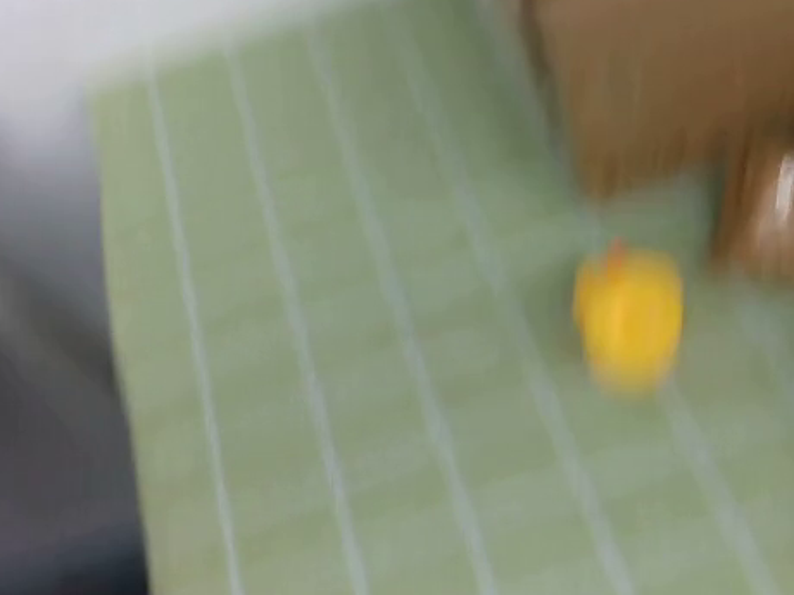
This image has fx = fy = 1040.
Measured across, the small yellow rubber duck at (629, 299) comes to 0.04 metres.
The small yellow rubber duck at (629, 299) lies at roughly 0.42 metres from the camera.
